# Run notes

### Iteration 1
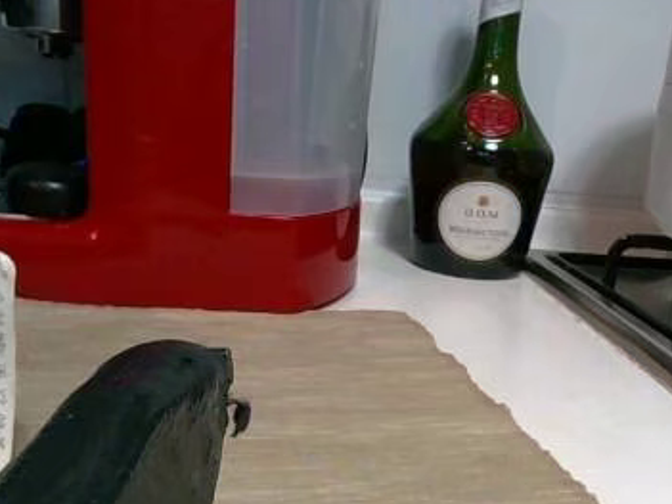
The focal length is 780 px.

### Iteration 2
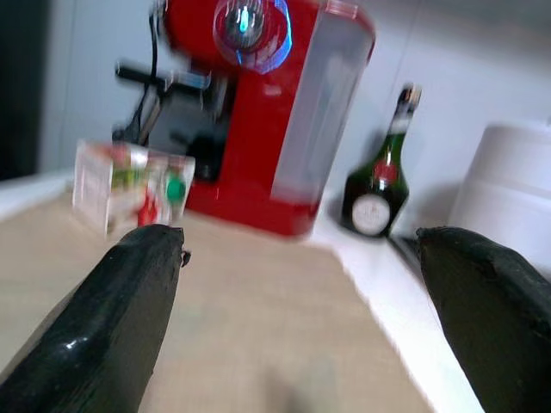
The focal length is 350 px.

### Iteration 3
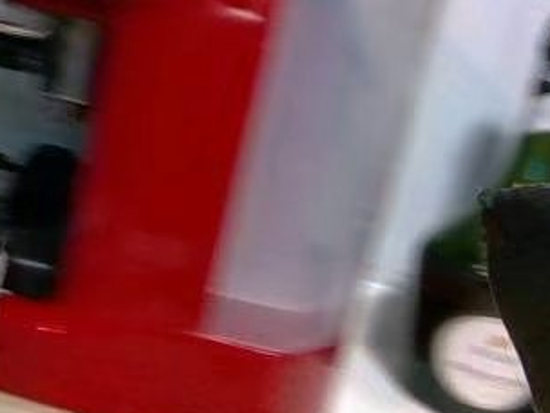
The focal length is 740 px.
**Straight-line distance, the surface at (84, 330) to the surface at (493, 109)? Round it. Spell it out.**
thirty-three centimetres

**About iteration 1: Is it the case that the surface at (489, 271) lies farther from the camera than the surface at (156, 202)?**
yes

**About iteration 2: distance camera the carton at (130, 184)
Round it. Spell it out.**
thirty-two centimetres

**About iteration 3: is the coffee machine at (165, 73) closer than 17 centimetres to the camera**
no

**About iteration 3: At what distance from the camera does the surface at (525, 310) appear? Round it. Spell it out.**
ten centimetres

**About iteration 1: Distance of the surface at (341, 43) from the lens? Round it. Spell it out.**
forty centimetres

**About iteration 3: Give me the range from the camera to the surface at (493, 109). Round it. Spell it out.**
fifty-two centimetres

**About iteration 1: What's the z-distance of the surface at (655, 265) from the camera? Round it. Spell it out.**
fifty-five centimetres

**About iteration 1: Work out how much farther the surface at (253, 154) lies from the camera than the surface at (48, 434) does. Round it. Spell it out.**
thirty-two centimetres

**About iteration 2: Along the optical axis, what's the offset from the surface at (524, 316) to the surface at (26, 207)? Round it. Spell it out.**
twenty-seven centimetres

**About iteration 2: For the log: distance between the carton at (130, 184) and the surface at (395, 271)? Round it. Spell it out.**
thirty-three centimetres

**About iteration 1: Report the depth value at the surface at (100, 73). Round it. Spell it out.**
thirty-eight centimetres

